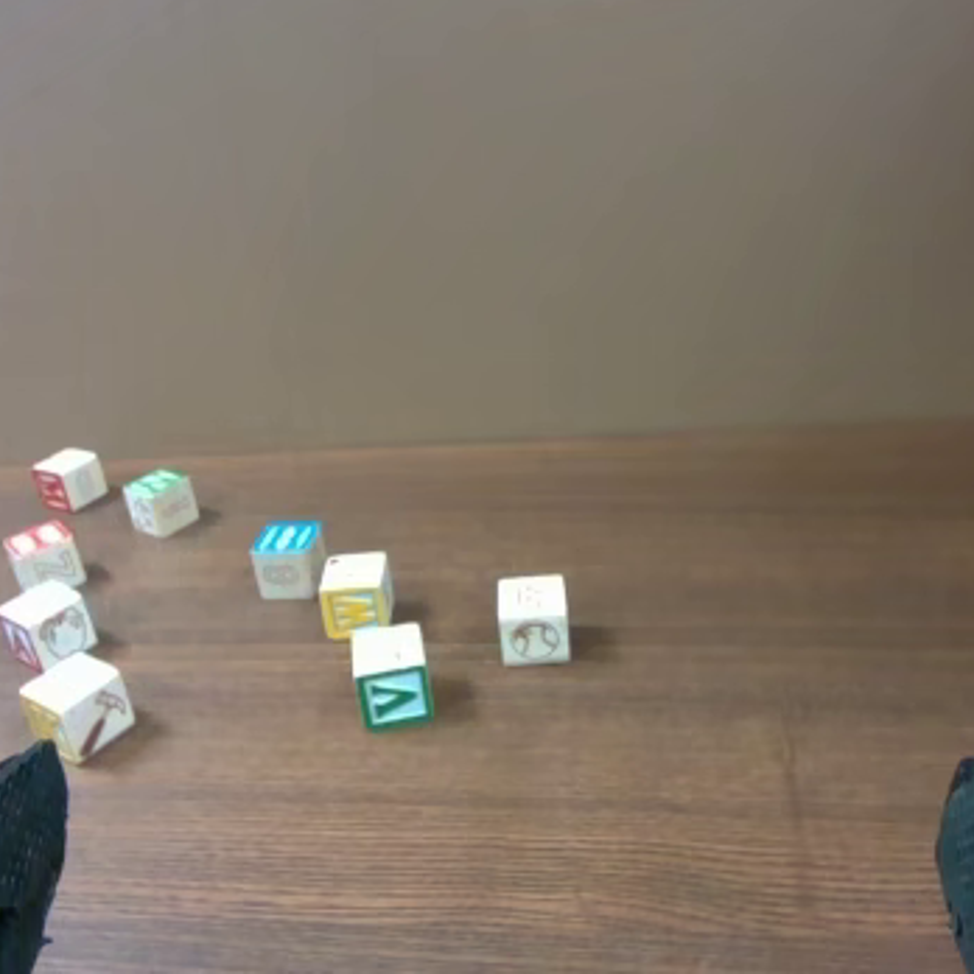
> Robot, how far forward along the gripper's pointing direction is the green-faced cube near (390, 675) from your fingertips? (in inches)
Roughly 9.0 inches.
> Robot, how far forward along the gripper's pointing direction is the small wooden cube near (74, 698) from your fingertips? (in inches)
Roughly 8.8 inches.
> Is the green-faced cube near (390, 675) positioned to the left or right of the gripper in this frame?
Left.
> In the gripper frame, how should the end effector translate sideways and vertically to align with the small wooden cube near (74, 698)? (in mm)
177 millimeters to the left / 167 millimeters down.
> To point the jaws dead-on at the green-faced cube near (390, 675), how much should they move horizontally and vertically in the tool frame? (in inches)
1.9 inches to the left / 6.3 inches down.
